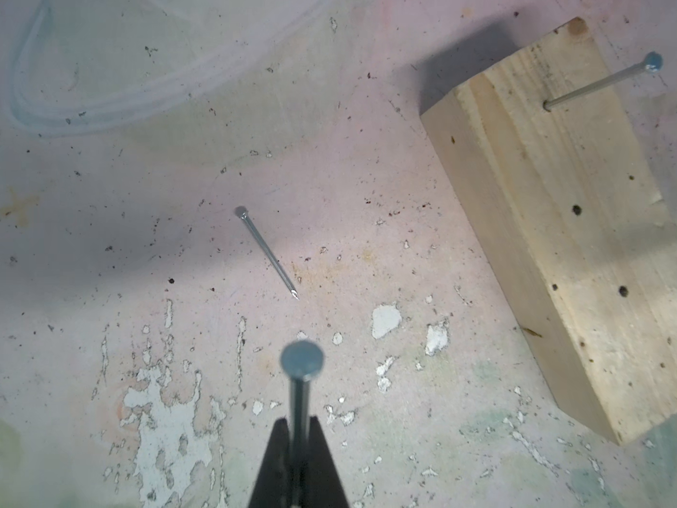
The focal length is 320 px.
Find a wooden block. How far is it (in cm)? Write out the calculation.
Position in the image: (551, 177)
Edges: (498, 62), (669, 416)
Span in pixels = sqrt((669 - 498)^2 + (416 - 62)^2) = 393 px
True span ≈ 19.8 cm
Distance from the camera = focal length * true span / span in pixels = 320 * 19.8 / 393 = 16.1 cm
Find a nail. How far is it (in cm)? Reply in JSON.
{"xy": [596, 85], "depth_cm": 14.1}
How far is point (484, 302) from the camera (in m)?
0.206
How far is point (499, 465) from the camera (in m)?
0.209
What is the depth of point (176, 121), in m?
0.194
